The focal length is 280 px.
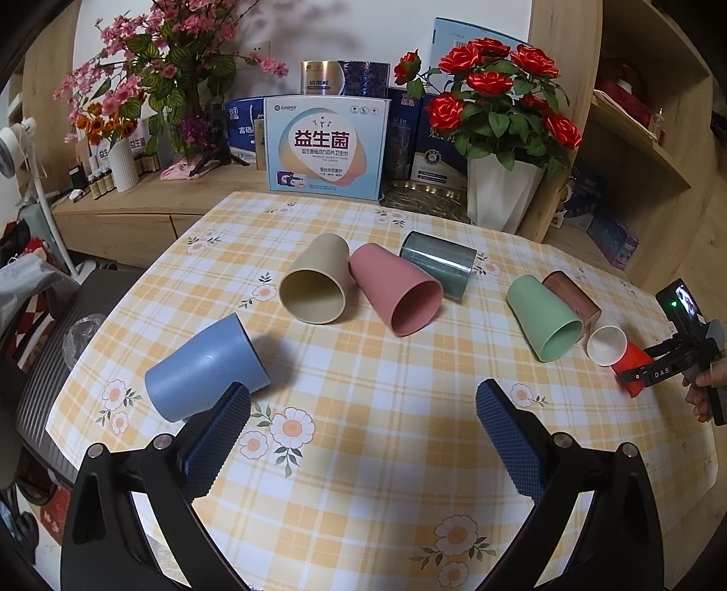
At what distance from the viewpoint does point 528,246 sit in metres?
0.492

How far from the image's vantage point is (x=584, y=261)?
0.558 m

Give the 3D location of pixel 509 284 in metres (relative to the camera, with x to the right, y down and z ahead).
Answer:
(0.235, -0.029, 0.401)

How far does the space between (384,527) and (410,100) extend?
80.9 centimetres

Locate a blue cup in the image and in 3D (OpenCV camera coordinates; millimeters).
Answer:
(204, 368), at (-125, 53, 193)

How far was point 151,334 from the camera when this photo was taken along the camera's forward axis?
10.71 inches

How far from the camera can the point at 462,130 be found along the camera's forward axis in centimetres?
39.6

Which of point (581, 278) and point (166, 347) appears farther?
point (581, 278)

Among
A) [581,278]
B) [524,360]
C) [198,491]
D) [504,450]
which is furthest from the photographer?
[581,278]

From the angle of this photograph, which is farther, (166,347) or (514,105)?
(514,105)

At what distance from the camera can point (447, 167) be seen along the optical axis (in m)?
0.695

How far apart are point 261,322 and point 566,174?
0.545 metres

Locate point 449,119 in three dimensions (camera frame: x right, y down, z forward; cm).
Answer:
(14.7, -30.6, 38.0)

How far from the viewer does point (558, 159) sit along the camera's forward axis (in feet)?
1.157

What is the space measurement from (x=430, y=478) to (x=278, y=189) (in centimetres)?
66.4

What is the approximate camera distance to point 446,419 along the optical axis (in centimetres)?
24.3

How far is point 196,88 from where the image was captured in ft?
1.894

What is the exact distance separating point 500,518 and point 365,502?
0.406 ft

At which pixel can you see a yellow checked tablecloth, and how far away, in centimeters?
(363, 409), 24.6 centimeters

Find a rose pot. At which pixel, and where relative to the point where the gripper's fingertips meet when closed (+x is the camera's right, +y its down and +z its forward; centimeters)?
(500,195), offset (27.6, -24.8, 35.0)
